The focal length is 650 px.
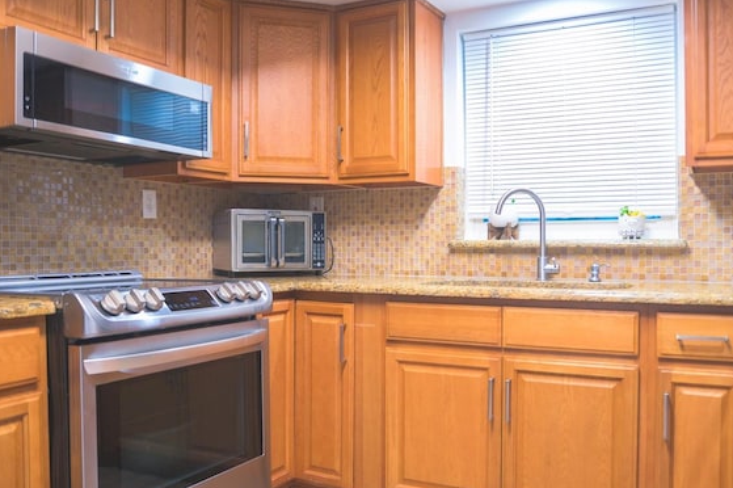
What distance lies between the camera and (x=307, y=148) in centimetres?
286

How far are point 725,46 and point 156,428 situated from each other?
7.27 feet

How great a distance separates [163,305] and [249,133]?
113 cm

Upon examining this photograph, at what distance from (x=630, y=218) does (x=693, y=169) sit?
0.30 meters

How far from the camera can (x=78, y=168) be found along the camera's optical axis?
2.44 m

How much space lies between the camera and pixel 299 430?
2573mm

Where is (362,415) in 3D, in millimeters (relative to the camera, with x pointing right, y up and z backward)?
(-15, -653, -2479)

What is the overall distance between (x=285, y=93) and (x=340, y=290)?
3.07 ft

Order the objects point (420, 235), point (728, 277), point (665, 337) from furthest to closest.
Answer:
point (420, 235) → point (728, 277) → point (665, 337)

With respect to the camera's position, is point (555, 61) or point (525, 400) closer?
point (525, 400)

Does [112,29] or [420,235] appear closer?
[112,29]

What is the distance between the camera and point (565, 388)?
2.12 meters

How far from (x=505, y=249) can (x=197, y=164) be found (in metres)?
1.34

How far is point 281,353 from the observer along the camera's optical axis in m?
2.51

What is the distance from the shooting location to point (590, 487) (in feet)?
6.87

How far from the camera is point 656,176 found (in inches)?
104

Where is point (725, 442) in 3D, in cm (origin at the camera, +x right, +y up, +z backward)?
(108, -60, -192)

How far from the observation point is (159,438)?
75.0 inches

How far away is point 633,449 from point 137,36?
2168 millimetres

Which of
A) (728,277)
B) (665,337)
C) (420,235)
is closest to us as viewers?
(665,337)

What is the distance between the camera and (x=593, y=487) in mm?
2091

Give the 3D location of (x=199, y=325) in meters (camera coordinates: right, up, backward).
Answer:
(-0.51, -0.25, -2.03)
